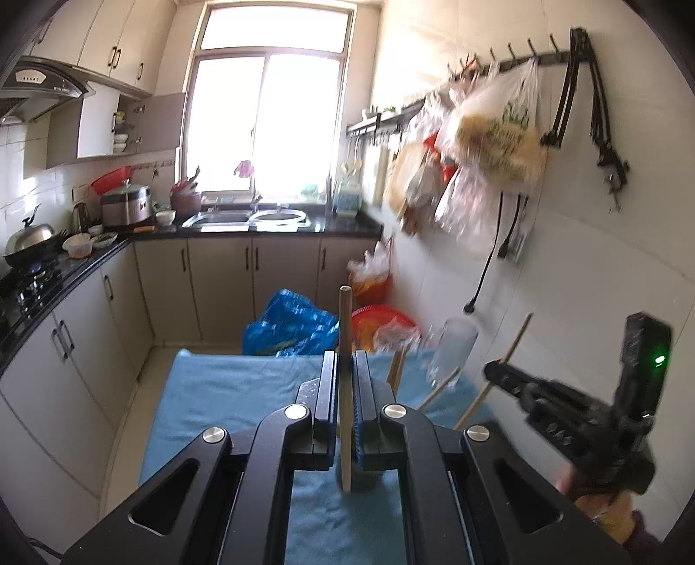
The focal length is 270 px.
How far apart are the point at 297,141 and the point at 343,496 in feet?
6.530

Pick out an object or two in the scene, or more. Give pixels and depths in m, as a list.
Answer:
- red basin (378,317): 1.066 m
- blue bag (291,326): 0.918 m
- long wooden stick (344,339): 0.116 m

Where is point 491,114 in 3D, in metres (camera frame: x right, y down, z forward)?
(0.303, -0.366, 0.407)

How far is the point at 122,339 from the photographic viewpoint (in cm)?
101.1

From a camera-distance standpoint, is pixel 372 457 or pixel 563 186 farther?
pixel 563 186

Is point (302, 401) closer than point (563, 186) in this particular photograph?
Yes

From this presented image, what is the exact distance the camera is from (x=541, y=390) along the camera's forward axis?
0.483 feet

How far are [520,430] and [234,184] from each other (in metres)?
2.103

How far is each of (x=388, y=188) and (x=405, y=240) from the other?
0.260m

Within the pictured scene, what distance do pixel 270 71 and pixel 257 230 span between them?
4.188ft

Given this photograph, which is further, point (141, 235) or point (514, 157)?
point (141, 235)

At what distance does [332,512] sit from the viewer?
0.295 metres

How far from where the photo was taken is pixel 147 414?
0.983m

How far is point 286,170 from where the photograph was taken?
1.779 m

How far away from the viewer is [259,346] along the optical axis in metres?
0.823

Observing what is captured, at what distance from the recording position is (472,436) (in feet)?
0.210

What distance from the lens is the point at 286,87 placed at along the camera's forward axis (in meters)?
1.495

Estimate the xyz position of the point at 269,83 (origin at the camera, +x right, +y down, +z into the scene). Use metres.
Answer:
(-0.554, -1.487, 1.449)
